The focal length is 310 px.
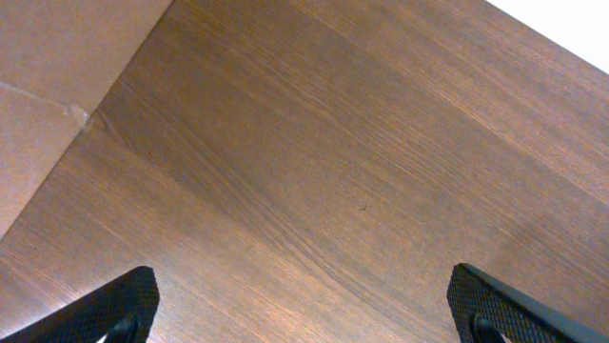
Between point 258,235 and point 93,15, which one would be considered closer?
point 258,235

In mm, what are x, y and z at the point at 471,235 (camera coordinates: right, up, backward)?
(205, -79, -381)

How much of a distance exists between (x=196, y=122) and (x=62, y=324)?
363 mm

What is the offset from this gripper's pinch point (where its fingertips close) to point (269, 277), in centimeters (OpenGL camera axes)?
(-4.4, -9.6, -28.5)

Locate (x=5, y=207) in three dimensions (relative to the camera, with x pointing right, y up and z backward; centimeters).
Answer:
(-38.7, -4.5, -39.3)

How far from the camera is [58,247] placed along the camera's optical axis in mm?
387

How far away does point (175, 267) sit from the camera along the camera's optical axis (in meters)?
0.383

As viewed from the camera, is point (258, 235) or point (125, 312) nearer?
point (125, 312)

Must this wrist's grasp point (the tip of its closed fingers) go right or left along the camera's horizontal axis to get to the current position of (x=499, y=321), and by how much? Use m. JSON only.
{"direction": "right", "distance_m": 0.047}

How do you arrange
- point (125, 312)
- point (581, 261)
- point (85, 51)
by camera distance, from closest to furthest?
point (125, 312) → point (581, 261) → point (85, 51)

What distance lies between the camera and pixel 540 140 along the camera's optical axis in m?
0.390

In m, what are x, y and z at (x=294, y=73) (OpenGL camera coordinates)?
(-0.016, 0.128, -0.402)

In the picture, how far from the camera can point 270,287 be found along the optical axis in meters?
0.379

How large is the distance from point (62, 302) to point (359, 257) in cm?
37.4

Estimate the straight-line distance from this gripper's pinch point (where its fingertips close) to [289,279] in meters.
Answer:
0.302

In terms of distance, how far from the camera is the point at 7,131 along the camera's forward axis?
0.401 metres

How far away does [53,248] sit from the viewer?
1.271 ft

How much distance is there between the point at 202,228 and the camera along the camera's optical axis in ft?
1.269

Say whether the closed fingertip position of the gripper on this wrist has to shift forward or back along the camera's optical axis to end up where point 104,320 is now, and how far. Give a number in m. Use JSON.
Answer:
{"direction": "back", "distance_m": 0.024}

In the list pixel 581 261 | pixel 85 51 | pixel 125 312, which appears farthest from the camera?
pixel 85 51

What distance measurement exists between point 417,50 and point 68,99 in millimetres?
463

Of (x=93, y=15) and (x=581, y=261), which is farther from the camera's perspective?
(x=93, y=15)

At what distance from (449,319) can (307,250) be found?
19.2 cm

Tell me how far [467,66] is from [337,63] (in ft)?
0.558

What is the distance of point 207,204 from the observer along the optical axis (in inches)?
15.32

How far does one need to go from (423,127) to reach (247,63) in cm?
24.2

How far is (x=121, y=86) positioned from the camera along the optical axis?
0.404 meters
